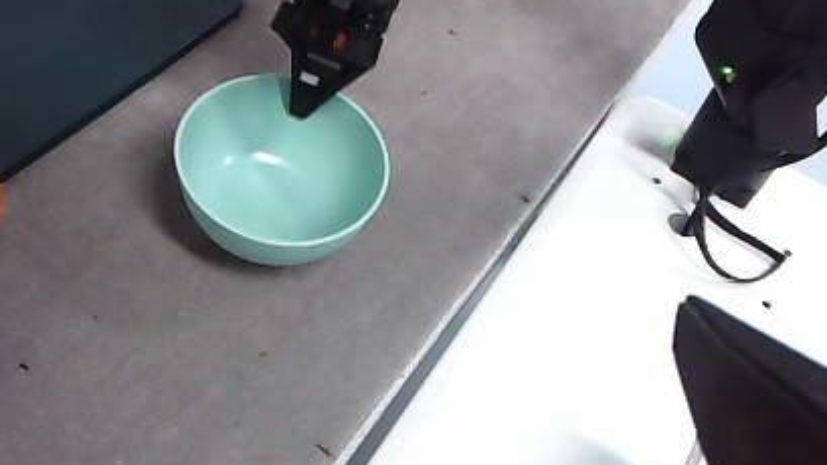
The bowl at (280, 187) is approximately 12.3 centimetres in width.
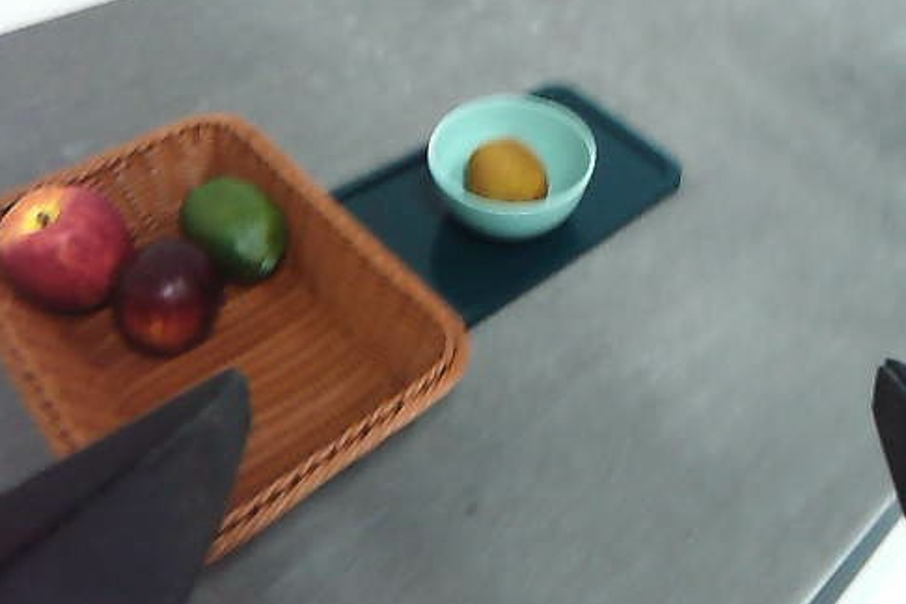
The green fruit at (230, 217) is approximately 5.0 centimetres in width.
